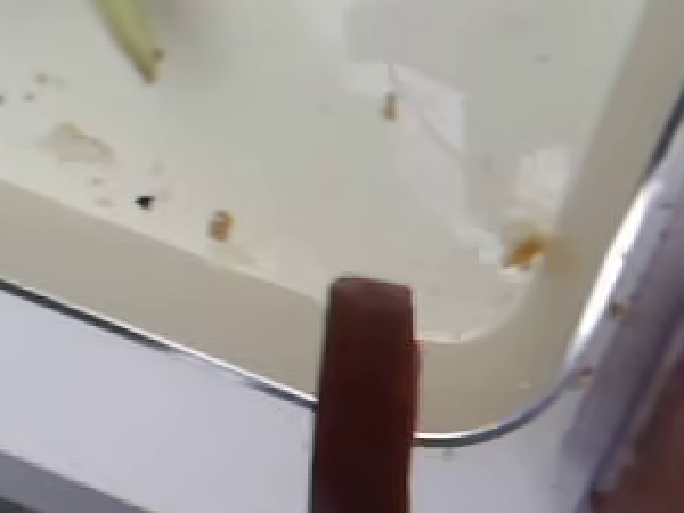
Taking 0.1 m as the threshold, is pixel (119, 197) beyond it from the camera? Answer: yes
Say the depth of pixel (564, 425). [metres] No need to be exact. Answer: Estimated at 0.23 m.
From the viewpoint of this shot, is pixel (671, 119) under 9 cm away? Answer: no
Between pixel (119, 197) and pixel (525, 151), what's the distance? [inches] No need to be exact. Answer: About 3 in apart.
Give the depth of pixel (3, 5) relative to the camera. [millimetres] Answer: The camera is 222 mm from pixel (3, 5).
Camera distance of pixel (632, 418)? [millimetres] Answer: It's 224 mm away.
